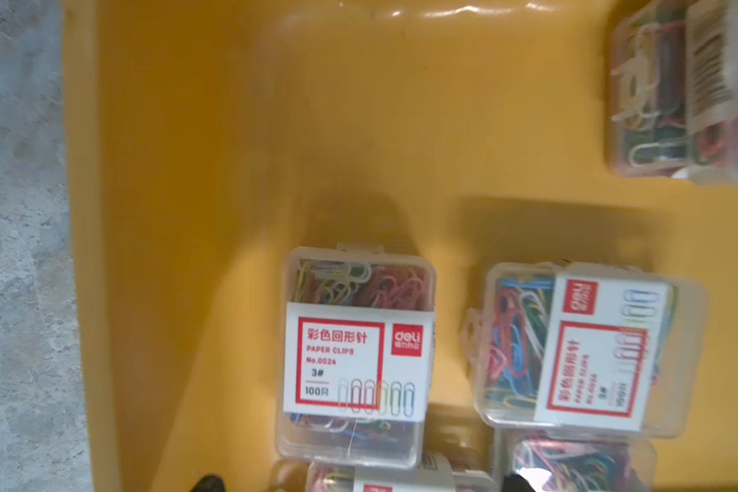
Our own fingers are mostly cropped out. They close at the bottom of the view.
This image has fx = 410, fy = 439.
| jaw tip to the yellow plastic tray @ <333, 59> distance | 13 centimeters |
